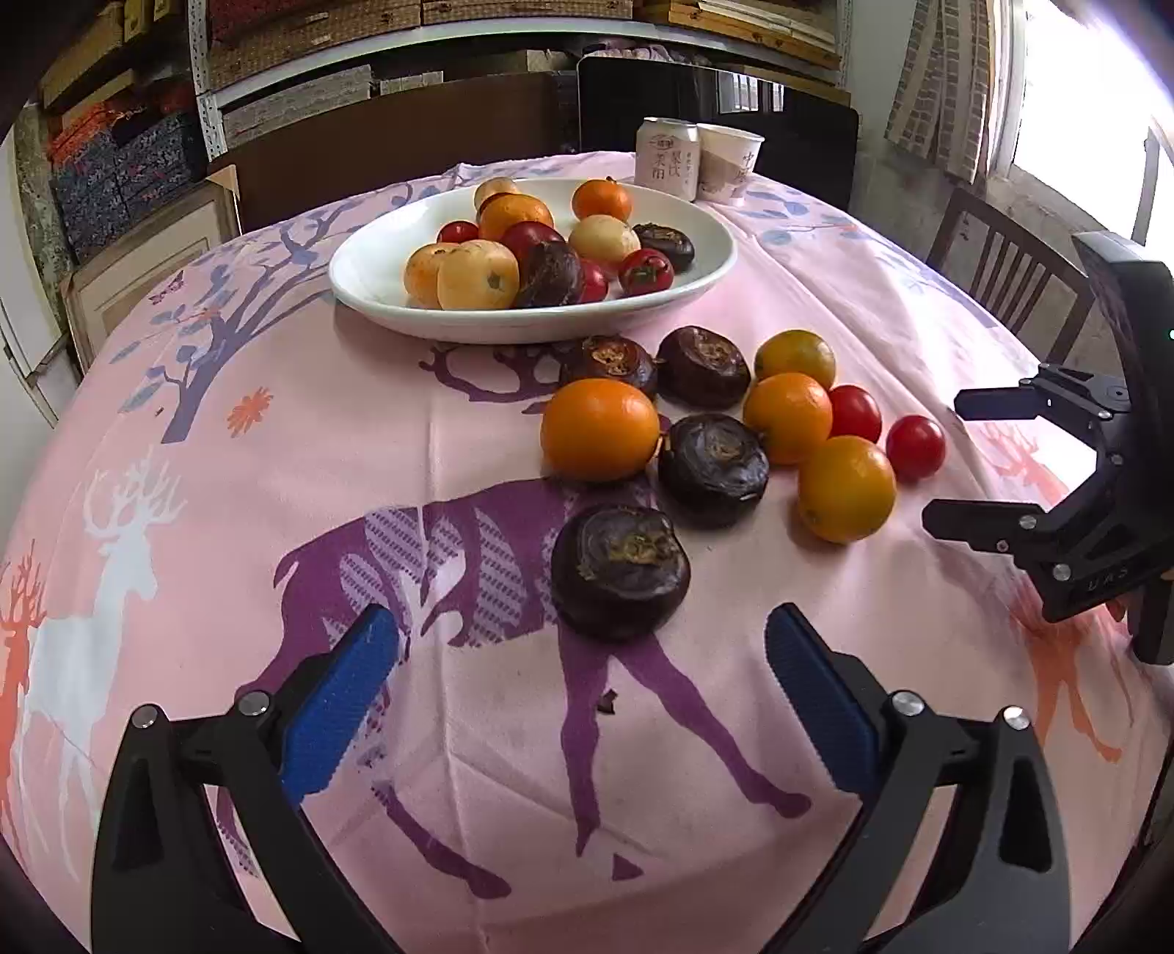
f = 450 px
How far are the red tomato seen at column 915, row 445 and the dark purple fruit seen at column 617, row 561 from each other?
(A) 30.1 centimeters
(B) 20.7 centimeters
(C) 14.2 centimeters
C
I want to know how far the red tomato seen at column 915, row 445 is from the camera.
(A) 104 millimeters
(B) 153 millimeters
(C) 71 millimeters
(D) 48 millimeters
B
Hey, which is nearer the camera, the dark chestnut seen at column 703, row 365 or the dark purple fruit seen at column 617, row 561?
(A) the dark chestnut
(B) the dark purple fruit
B
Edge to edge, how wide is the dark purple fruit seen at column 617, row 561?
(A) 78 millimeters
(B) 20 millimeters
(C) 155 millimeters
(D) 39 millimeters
D
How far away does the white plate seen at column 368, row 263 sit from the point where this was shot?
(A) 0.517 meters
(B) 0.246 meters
B
